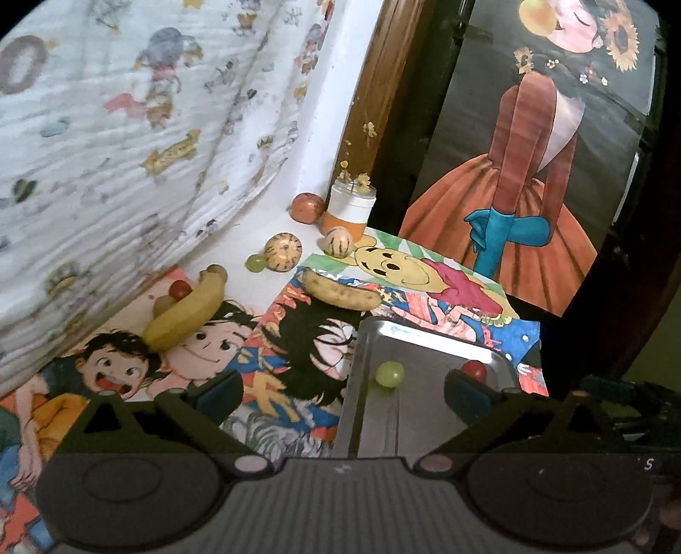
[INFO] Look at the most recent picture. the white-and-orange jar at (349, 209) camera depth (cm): 53.9
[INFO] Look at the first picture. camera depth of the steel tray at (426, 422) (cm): 26.8
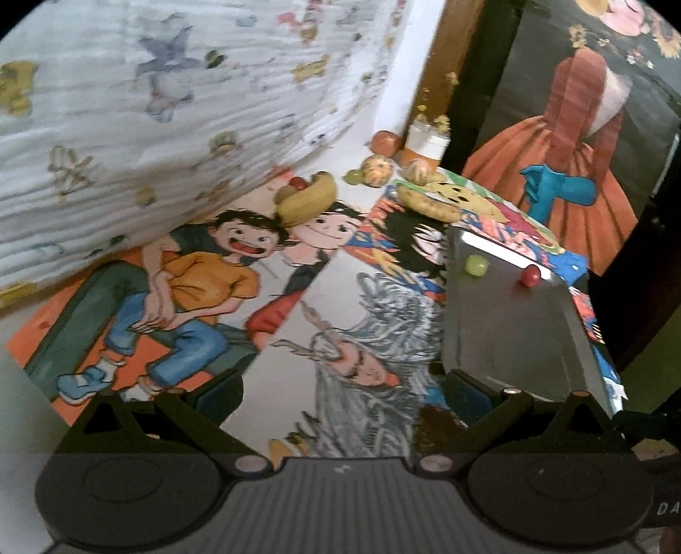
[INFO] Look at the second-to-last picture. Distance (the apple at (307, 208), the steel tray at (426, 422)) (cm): 45.0
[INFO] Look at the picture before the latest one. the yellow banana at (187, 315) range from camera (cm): 26.2
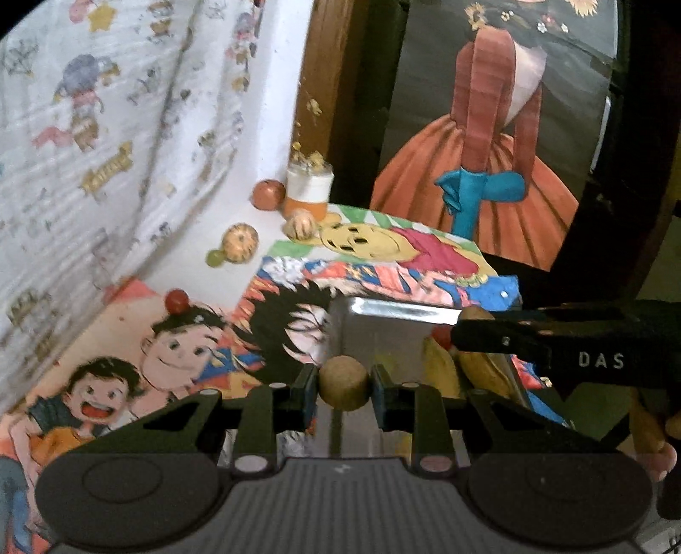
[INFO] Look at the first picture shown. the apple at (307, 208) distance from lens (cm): 58.6
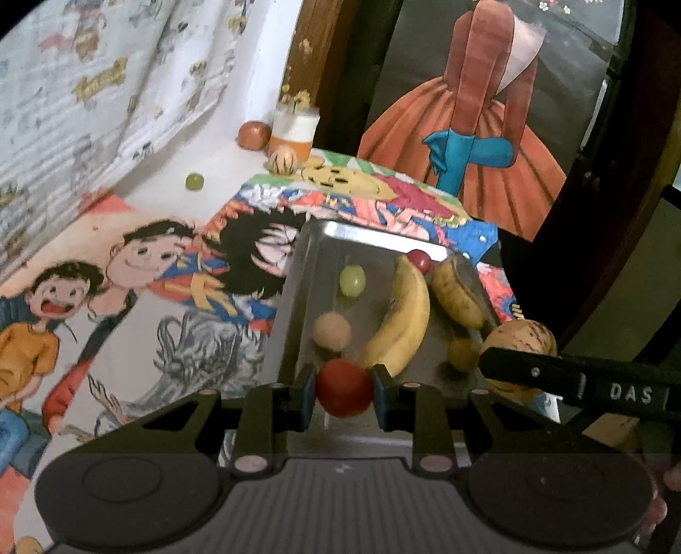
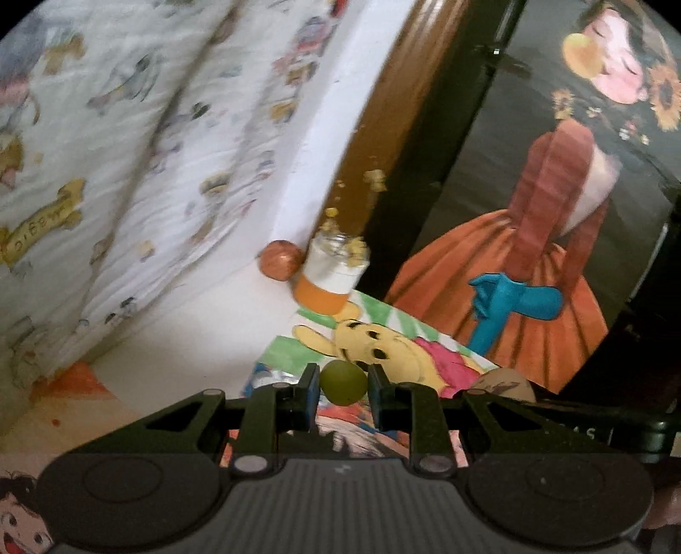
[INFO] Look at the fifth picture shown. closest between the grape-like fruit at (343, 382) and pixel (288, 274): grape-like fruit at (343, 382)
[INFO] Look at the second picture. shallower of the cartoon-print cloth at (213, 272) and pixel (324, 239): cartoon-print cloth at (213, 272)
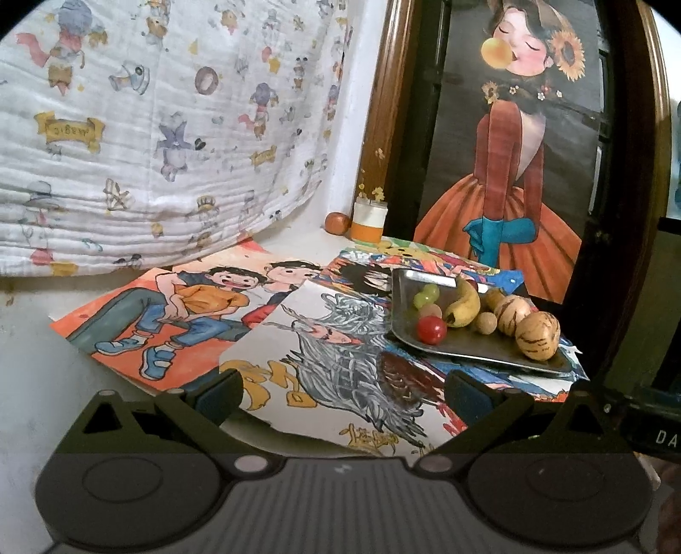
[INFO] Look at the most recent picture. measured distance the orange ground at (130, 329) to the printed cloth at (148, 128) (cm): 18.9
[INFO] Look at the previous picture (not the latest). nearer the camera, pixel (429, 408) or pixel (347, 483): pixel (347, 483)
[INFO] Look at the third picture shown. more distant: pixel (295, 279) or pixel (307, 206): pixel (307, 206)
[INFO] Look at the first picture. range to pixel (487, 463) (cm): 5.5
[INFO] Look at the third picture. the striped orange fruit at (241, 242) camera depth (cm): 39.7
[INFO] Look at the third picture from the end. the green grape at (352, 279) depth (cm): 27.1
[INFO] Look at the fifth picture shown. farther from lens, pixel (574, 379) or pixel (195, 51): pixel (574, 379)
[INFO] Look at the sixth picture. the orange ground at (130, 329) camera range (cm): 21.3
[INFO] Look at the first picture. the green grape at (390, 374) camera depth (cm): 29.1
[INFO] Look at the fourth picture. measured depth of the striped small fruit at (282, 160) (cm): 45.9
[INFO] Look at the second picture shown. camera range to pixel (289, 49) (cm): 22.1
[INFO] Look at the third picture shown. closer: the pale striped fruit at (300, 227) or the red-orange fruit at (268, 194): pale striped fruit
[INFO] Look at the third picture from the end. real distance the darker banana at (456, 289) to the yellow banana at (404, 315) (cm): 8.0
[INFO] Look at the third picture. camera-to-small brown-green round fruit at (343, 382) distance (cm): 13.0
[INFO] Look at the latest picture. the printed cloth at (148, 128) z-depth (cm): 22.9
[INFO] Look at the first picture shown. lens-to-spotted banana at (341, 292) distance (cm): 38.1
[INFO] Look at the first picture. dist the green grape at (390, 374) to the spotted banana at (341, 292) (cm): 12.8
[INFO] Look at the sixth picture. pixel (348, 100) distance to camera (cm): 75.9
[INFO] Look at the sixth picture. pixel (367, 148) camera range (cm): 78.8
